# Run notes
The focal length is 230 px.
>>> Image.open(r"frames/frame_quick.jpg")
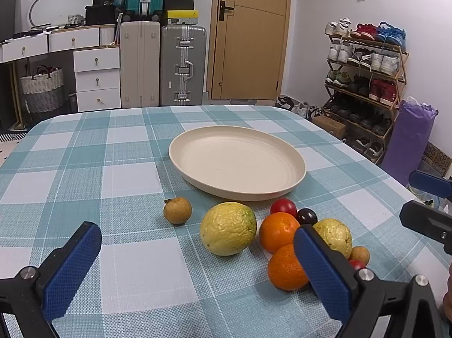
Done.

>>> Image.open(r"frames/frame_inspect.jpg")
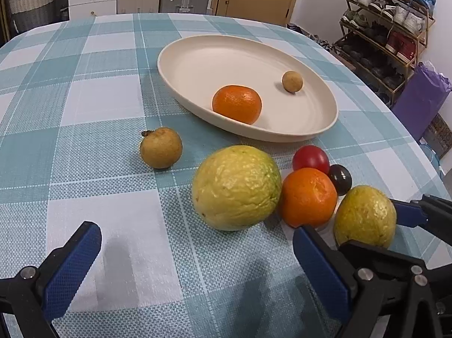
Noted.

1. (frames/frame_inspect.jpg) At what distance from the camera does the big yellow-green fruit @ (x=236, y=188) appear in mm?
About 136 mm.
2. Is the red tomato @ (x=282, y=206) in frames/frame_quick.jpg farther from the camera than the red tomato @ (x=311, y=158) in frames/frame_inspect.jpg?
Yes.
